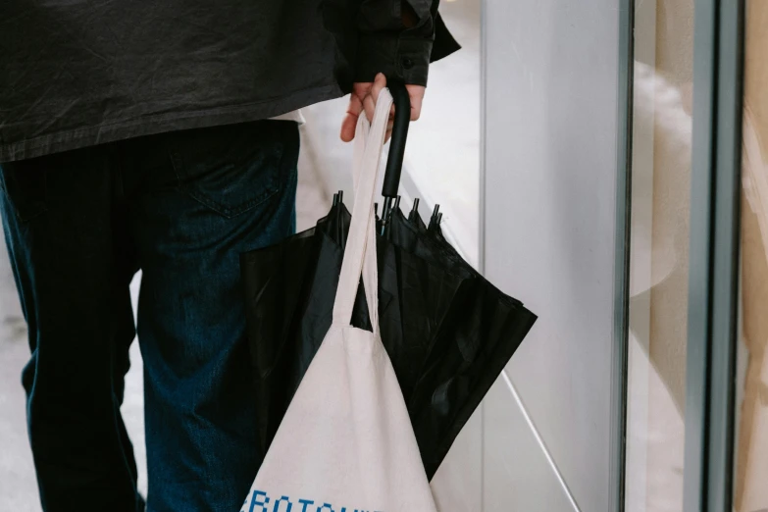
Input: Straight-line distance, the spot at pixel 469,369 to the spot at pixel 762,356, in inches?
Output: 16.1 in
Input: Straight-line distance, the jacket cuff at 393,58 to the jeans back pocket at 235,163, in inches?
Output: 9.9 in
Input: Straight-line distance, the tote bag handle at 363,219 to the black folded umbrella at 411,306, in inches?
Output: 5.0 in
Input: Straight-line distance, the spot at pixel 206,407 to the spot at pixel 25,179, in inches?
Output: 15.5 in
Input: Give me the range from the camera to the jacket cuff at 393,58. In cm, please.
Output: 158.9 cm
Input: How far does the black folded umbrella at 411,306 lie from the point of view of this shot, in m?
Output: 1.530 m
